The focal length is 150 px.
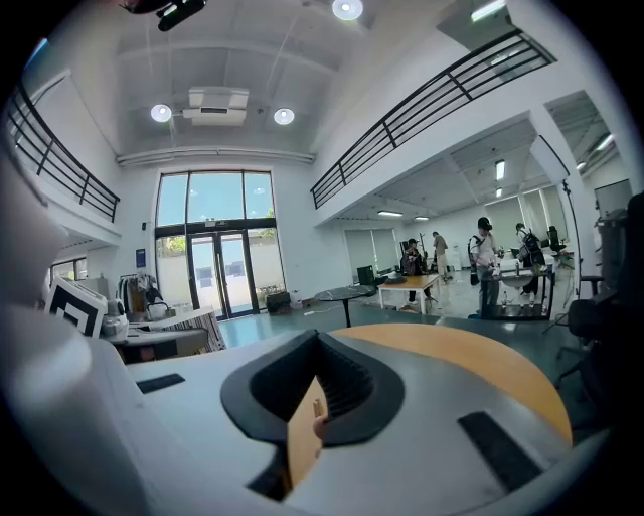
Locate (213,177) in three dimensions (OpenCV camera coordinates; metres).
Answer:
(-3.052, -2.384, 3.629)

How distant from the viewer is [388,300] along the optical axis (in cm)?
366.2

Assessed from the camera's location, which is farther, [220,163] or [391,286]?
[220,163]

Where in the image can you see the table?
(473, 364)

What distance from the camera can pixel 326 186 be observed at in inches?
158.63

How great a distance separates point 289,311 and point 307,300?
0.65 m

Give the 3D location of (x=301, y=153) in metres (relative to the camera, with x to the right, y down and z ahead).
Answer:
(-0.534, -3.313, 4.204)

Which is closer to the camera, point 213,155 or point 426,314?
point 426,314

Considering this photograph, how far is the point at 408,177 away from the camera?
8.232 ft

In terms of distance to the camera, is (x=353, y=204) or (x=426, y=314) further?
(x=353, y=204)

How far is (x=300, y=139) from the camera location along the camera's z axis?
433.0cm

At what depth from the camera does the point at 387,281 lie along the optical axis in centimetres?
290.0

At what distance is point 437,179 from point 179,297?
660.4cm

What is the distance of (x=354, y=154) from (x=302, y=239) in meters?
2.62

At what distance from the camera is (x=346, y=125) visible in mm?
2948

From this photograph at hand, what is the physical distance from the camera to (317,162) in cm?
430.5

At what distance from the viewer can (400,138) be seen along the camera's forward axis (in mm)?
1990

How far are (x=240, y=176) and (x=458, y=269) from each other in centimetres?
814.8
